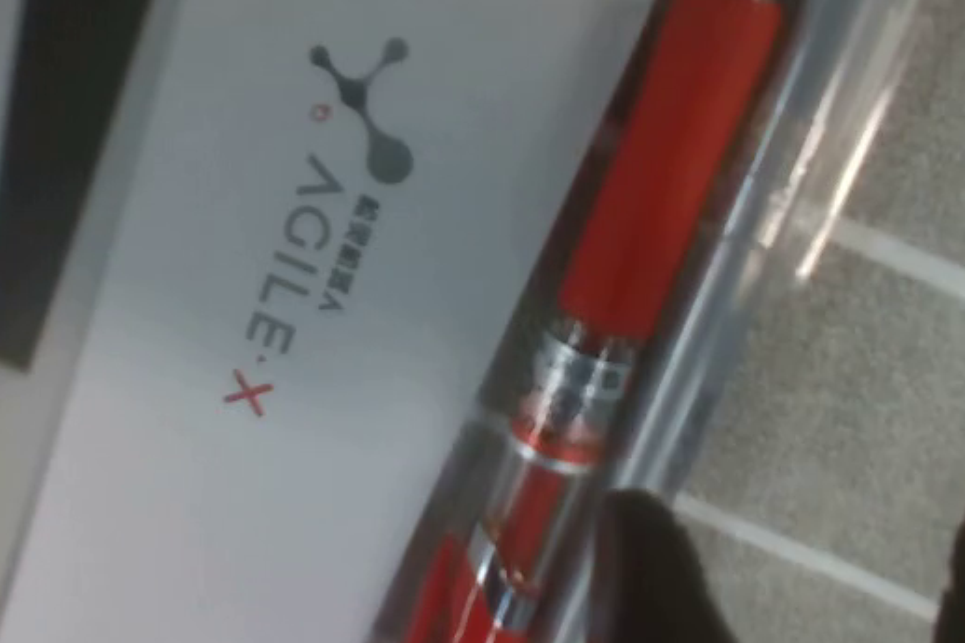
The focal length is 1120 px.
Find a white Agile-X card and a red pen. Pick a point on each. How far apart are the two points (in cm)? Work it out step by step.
White Agile-X card: at (302, 358), depth ~ 15.1 cm
Red pen: at (647, 209), depth ~ 13.3 cm
Difference across the image ~ 4.5 cm
Depth difference = 15.1 - 13.3 = 1.8 cm
Total distance = sqrt(difference across the image**2 + depth difference**2) = sqrt(4.5**2 + 1.8**2) = 4.8 cm
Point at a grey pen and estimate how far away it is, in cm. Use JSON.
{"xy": [766, 209], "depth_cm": 13.4}
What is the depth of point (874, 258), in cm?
13.3
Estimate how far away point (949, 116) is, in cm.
12.7
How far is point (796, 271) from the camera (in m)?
0.136
